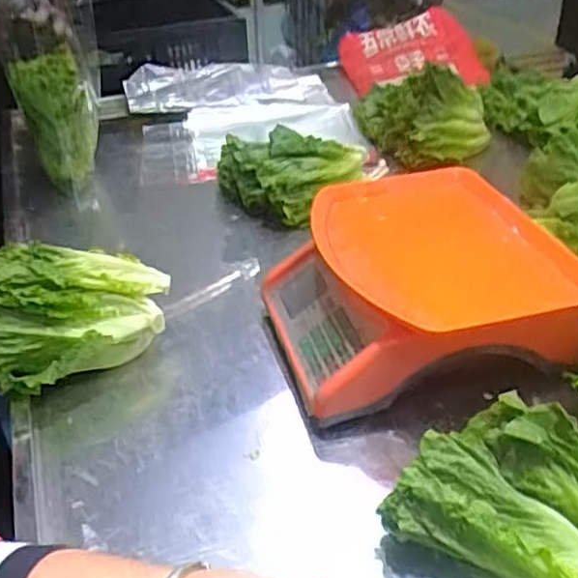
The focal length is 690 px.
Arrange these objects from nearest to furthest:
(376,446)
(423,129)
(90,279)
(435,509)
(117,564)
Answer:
(117,564) < (435,509) < (376,446) < (90,279) < (423,129)

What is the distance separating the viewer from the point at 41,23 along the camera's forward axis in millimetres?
1190

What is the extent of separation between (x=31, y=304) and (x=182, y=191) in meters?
0.532

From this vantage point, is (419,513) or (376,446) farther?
(376,446)

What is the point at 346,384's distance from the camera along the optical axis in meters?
0.649

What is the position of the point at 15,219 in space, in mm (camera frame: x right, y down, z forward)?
(-425, -107, 1086)

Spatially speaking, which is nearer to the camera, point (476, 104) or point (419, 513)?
point (419, 513)

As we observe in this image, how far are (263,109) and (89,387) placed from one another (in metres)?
0.772

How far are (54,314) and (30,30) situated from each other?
0.748 m

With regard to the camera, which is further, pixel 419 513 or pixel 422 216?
pixel 422 216

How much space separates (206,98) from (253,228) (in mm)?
451

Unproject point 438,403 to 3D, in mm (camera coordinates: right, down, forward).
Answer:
(155, 119, 711)

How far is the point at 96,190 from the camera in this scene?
1.156m

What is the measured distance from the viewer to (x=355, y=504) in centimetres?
71.7

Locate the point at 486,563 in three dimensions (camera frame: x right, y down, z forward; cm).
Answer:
(14.8, 20.6, 50.6)

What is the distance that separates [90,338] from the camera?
27.74 inches

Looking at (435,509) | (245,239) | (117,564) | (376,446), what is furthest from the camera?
(245,239)

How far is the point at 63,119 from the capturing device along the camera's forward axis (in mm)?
1051

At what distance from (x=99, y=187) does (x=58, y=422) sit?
557 millimetres

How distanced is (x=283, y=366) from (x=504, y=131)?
80.6cm

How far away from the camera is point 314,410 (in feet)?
2.158

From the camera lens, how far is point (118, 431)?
0.687 m

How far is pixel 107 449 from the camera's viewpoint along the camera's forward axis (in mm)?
668
